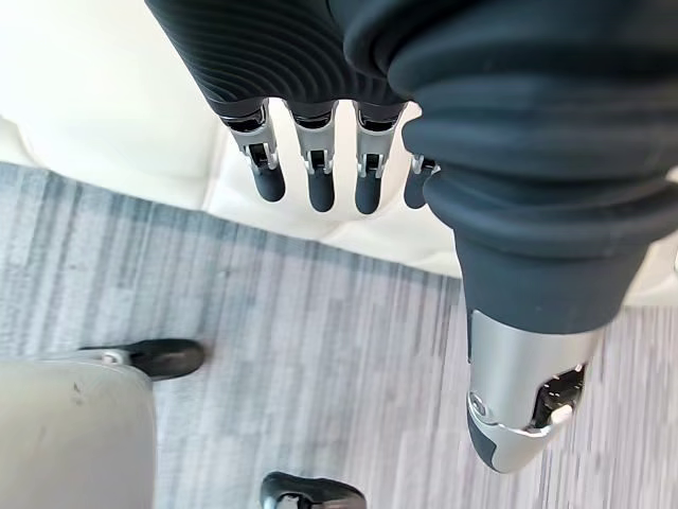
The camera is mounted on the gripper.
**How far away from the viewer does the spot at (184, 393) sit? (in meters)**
0.576

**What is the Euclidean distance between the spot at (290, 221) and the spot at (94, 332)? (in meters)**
0.362

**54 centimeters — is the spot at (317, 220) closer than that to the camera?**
Yes

